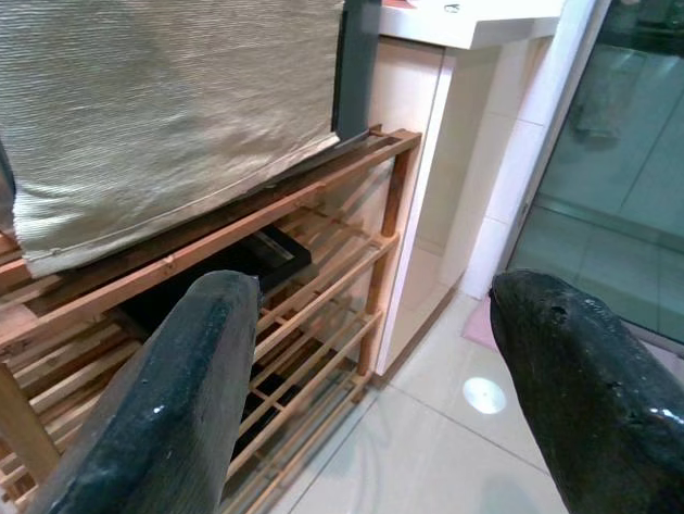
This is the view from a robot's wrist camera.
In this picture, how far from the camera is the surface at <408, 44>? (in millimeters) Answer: The estimated depth of the surface at <408, 44> from the camera is 643 millimeters.
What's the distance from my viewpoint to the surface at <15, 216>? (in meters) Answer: In camera coordinates, the surface at <15, 216> has a depth of 0.278 meters.
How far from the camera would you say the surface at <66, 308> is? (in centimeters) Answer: Relative to the camera, the surface at <66, 308> sits at a depth of 29.7 centimeters.
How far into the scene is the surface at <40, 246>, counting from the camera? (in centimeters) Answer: The estimated depth of the surface at <40, 246> from the camera is 28.7 centimeters.
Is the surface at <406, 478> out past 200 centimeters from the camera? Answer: no
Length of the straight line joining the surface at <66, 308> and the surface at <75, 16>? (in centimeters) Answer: The 3D distance between the surface at <66, 308> and the surface at <75, 16> comes to 18.4 centimeters.
